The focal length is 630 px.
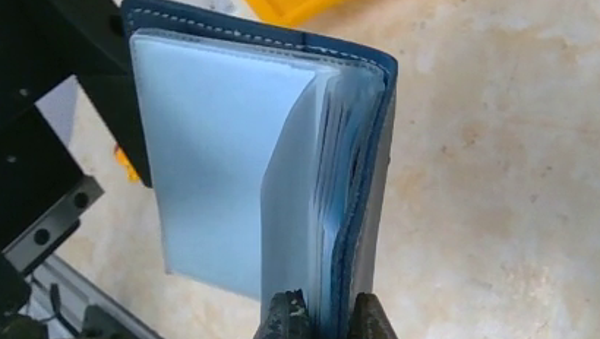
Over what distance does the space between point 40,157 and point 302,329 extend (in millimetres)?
160

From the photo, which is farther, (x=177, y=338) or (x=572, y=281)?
(x=177, y=338)

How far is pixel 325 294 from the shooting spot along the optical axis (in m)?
0.122

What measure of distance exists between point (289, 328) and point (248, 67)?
78 millimetres

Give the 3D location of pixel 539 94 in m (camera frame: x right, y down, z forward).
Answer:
(0.112, -0.035, 0.290)

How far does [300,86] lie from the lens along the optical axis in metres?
0.164

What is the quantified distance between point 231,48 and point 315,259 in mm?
66

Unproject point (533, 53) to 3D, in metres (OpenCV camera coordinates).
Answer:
(0.111, -0.055, 0.295)

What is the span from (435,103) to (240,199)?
0.581ft

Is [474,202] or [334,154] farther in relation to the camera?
[474,202]

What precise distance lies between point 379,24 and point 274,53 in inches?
8.99

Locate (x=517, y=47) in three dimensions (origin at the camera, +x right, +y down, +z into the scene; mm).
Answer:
(105, -59, 303)

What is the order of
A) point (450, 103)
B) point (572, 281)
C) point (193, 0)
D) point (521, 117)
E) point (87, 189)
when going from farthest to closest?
point (193, 0)
point (450, 103)
point (521, 117)
point (572, 281)
point (87, 189)

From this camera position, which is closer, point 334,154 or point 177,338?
point 334,154

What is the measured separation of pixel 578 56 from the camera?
0.276 meters

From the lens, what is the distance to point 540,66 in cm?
29.1

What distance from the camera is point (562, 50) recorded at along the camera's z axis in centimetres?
28.3

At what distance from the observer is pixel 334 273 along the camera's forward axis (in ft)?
0.404

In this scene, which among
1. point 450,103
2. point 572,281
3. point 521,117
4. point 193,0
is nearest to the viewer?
point 572,281

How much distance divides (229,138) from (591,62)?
17.6 centimetres

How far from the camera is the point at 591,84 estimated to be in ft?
0.884

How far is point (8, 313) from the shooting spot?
214 mm

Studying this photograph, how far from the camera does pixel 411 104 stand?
0.352 metres
